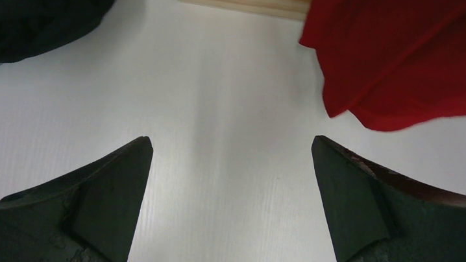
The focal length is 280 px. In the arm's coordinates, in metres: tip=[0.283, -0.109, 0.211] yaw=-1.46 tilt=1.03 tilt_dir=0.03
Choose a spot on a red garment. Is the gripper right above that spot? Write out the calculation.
Red garment: at (405, 28)
Going straight down, the gripper lands at: (211, 144)
Gap right in the picture ≈ 0.124 m
Gap up in the picture ≈ 0.079 m
Picture right, in the arm's axes = (cos(yaw), sin(yaw)) = (cos(-1.46), sin(-1.46)) = (0.111, -0.994)
Picture up, in the arm's axes = (-sin(yaw), cos(yaw)) = (0.994, 0.111)
Move = gap right × picture right + gap up × picture up = 0.124 × (0.111, -0.994) + 0.079 × (0.994, 0.111) = (0.092, -0.114) m
Goal = tip + move = (0.283, -0.109) + (0.092, -0.114) = (0.375, -0.223) m
Distance to move = √(0.092² + (-0.114)²) = 0.146 m
Lined up (within 0.02 m)? 0.146 ≥ 0.02, so no
